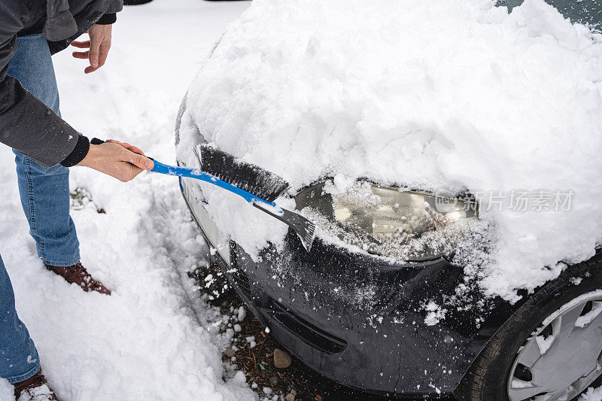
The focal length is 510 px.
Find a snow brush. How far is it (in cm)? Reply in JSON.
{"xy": [241, 183], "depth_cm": 125.8}
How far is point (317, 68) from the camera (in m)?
1.268
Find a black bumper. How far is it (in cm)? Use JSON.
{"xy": [368, 315], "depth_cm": 116.0}
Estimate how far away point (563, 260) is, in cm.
110.4
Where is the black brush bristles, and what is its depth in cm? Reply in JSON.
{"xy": [241, 173], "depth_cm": 126.4}
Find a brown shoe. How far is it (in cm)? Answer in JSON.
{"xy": [79, 277], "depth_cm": 161.0}
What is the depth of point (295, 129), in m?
1.212
